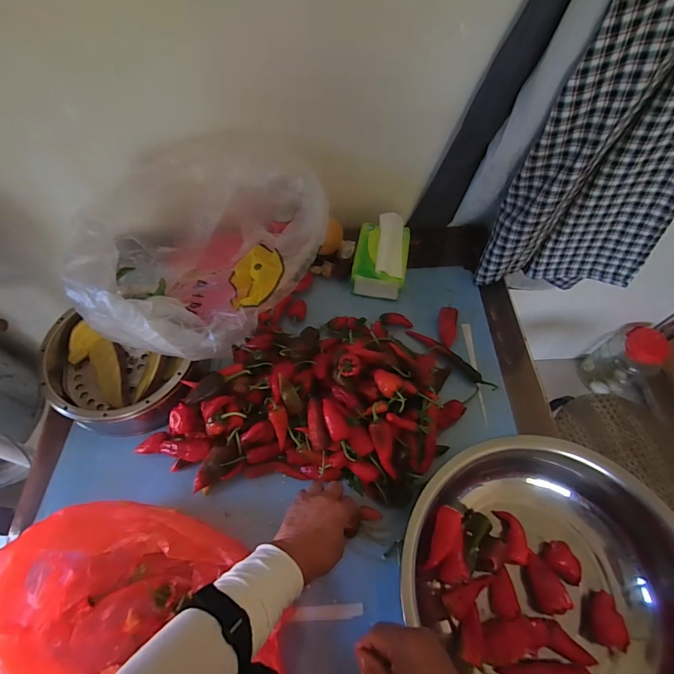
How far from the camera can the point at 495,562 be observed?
530 mm

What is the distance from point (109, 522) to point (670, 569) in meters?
0.698

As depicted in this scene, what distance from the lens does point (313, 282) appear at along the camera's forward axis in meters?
0.779

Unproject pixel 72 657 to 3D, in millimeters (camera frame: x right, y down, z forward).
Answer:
(-323, 391, 478)

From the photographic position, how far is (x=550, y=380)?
1564mm

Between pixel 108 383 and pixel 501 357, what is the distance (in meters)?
0.660

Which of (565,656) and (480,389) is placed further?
(480,389)

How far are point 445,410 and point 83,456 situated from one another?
22.63 inches

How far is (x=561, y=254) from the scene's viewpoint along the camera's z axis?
72.9cm

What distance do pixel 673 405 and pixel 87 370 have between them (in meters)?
1.698

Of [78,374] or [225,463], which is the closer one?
[225,463]

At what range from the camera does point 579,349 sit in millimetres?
1488

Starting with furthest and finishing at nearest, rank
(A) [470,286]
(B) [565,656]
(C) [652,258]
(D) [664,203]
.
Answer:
1. (C) [652,258]
2. (A) [470,286]
3. (D) [664,203]
4. (B) [565,656]

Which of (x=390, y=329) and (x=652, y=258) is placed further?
(x=652, y=258)

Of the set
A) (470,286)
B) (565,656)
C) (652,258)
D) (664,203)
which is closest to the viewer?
(565,656)

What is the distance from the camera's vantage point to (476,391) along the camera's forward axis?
0.661 m

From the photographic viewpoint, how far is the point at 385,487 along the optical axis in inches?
22.60

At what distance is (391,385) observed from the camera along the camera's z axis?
0.575 meters

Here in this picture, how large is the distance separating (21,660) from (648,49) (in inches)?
37.82

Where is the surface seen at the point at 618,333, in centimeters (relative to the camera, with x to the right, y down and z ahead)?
(98.2, -1.3, 136.4)

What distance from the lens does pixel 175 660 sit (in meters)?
0.282

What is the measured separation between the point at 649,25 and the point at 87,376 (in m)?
0.885

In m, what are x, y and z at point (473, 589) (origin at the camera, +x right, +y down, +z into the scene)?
(0.180, 0.334, 0.517)
